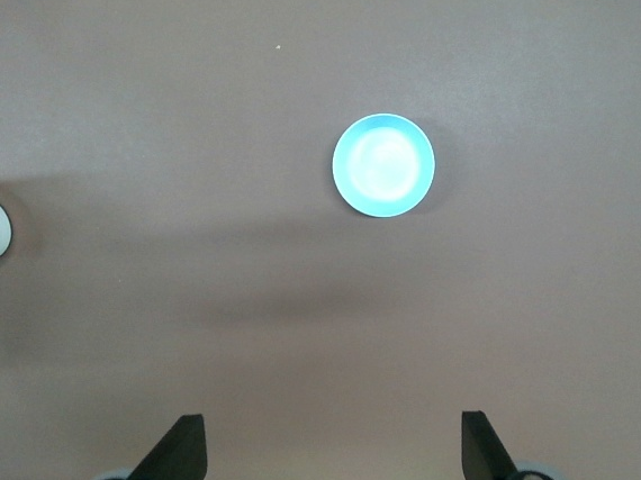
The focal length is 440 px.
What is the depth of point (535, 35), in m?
0.51
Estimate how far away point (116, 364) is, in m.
0.64
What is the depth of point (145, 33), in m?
0.53
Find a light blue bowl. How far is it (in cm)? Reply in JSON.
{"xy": [384, 159], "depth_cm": 54.3}
